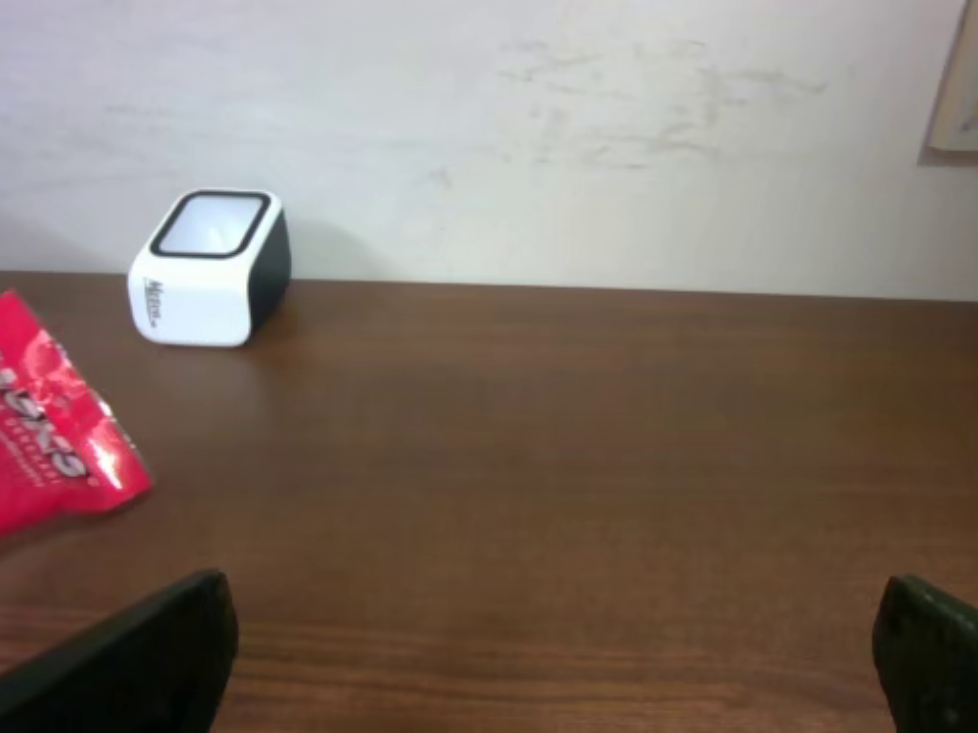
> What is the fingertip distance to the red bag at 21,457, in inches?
12.9 inches
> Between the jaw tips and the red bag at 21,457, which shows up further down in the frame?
the jaw tips
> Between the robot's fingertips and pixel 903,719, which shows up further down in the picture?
pixel 903,719
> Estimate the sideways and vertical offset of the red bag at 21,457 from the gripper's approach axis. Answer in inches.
9.9 inches to the left; 3.8 inches down
